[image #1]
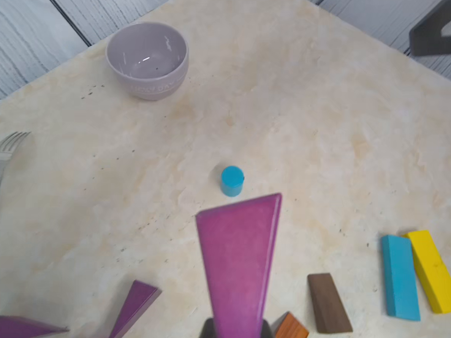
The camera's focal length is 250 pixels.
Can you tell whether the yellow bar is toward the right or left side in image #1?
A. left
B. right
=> B
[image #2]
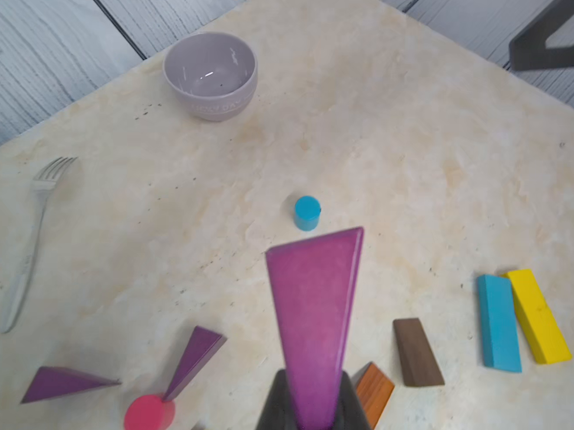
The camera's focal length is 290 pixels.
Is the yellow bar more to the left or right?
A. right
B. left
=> A
